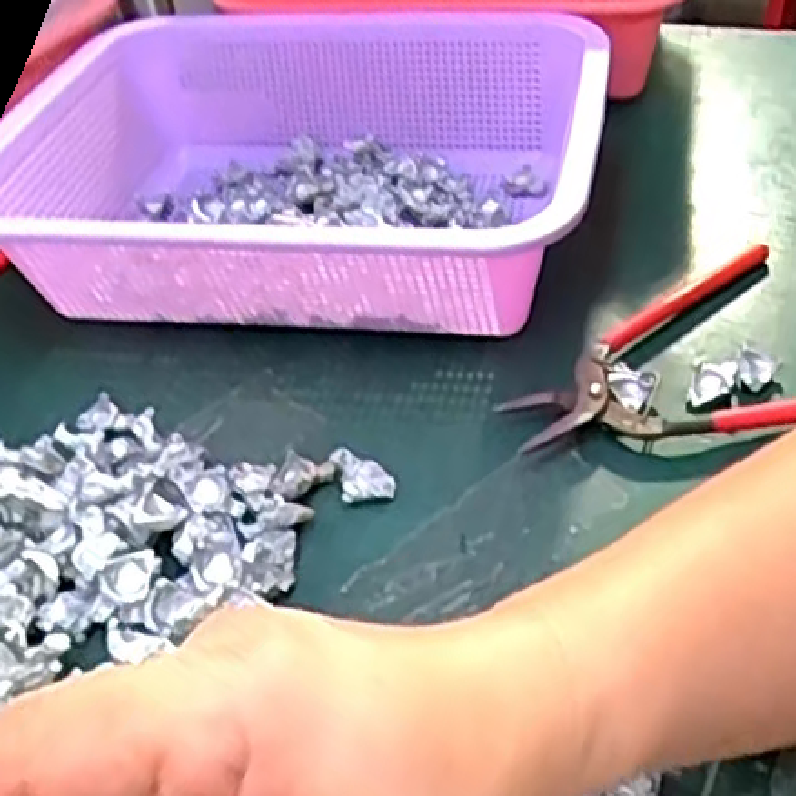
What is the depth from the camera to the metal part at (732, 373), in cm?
39.6
